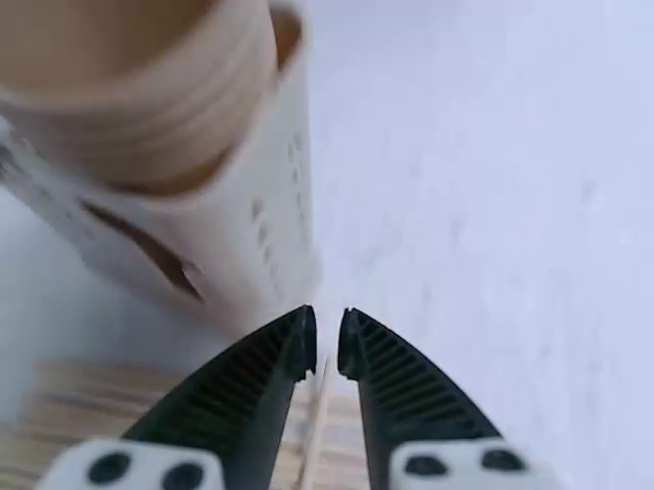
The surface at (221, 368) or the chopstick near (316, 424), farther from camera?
The chopstick near (316, 424).

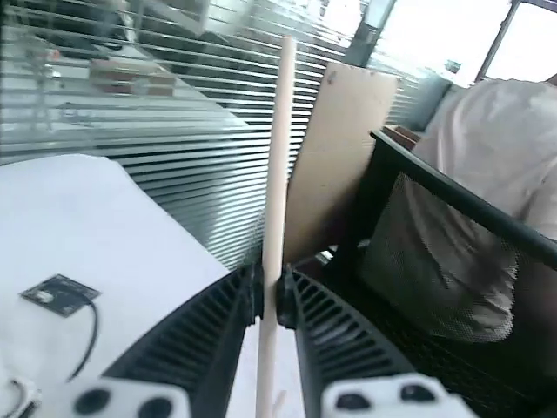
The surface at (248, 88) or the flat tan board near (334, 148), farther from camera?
The flat tan board near (334, 148).

